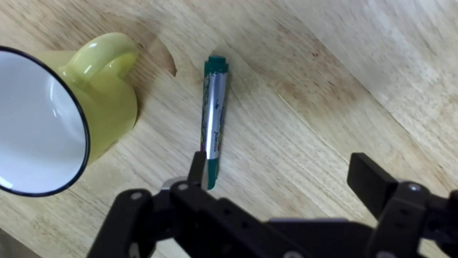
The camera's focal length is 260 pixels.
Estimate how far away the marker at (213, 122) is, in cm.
22.5
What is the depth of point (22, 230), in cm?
29.9
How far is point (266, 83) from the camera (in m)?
0.222
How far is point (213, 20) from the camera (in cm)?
21.1
